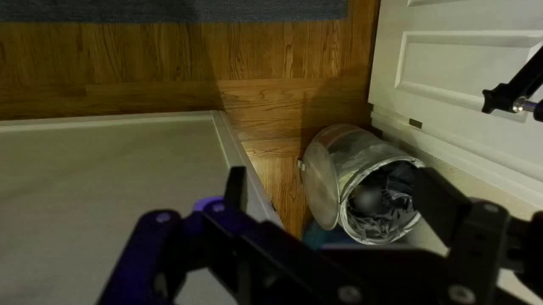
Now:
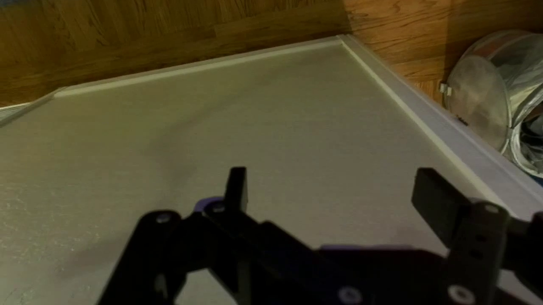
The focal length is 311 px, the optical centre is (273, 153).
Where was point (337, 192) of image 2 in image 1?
hidden
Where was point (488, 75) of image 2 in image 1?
[326, 159]
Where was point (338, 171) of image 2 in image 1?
hidden
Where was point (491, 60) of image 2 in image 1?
[329, 147]
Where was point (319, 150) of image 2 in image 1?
hidden
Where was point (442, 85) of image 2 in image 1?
[298, 161]
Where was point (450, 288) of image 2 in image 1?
on the gripper
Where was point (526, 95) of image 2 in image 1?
[349, 177]
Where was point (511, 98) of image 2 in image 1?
[341, 179]
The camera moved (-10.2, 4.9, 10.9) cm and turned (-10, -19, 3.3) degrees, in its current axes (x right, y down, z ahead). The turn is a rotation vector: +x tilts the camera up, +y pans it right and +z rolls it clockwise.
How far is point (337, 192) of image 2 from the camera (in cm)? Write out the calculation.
Same point in image 1: hidden, so can't triangulate
Estimated depth ≈ 44.2 cm
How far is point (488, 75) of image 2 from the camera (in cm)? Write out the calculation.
Same point in image 1: (326, 159)
Lens distortion: small
Corrected for the turn = (326, 159) rotated by (10, 19, -3.3) degrees = (444, 94)
Shift in x = 444 - 488 = -44 px
Pixels from centre = 444 - 273 = 171 px
Depth = (focal length × move right - pixels from centre × move ahead) / shift = (311 × (-10.2) - 171 × 10.9) / (-44) = (-3172.2 - 1863.9) / (-44) = -5036.1 / (-44) = 114.5 cm
